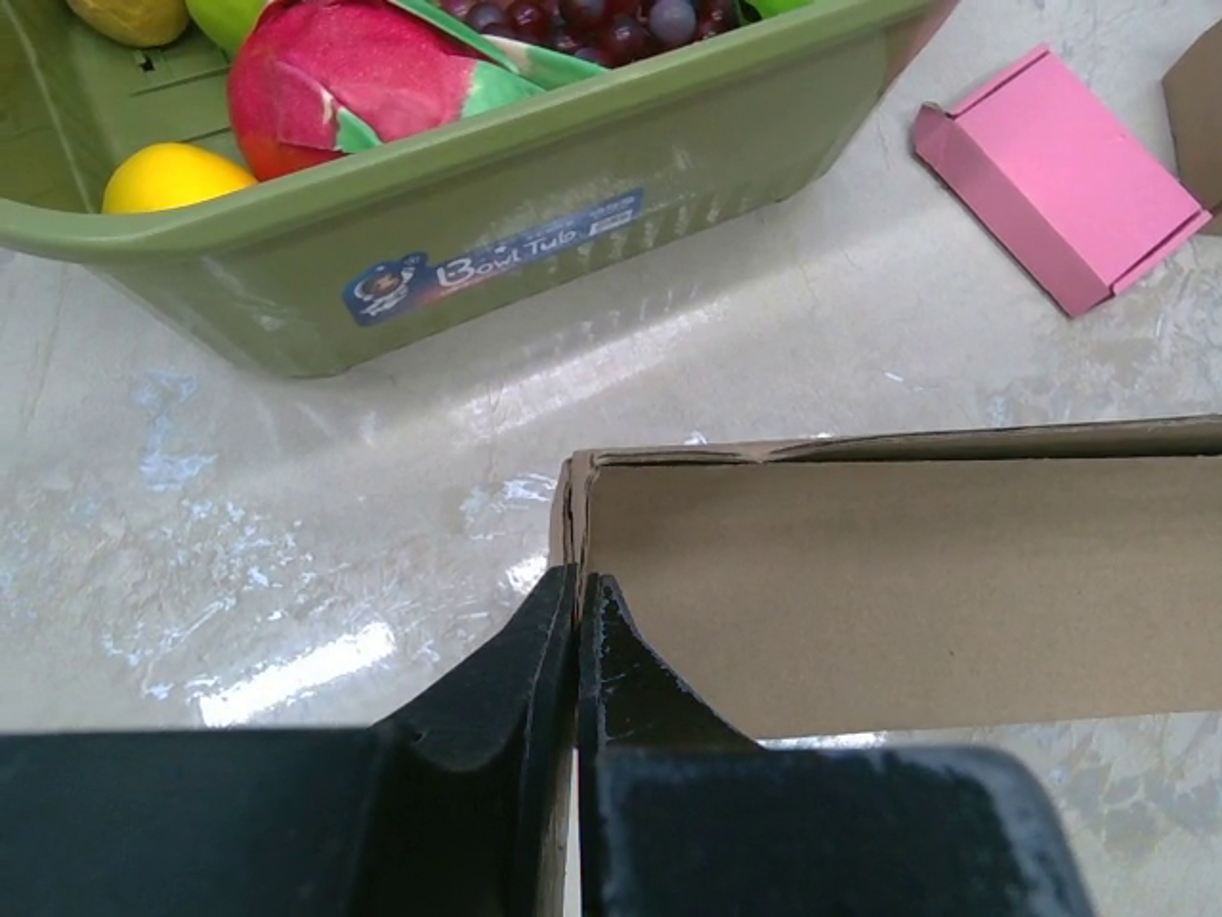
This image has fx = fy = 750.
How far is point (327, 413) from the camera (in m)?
0.34
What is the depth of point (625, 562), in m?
0.15
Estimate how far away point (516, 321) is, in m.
0.36
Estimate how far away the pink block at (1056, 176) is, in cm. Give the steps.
Physical size ~ 12.9 cm
Edge pixels: (976, 91), (1146, 272)
Size in pixels = sqrt((1146 - 976)**2 + (272 - 91)**2) = 248 px
Depth = focal length * physical size / size in pixels = 750 * 12.9 / 248 = 39.0 cm
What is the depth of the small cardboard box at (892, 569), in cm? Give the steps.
Physical size ~ 6.4 cm
Edge pixels: (885, 439), (901, 729)
Size in pixels = sqrt((901 - 885)**2 + (729 - 439)**2) = 290 px
Depth = focal length * physical size / size in pixels = 750 * 6.4 / 290 = 16.6 cm
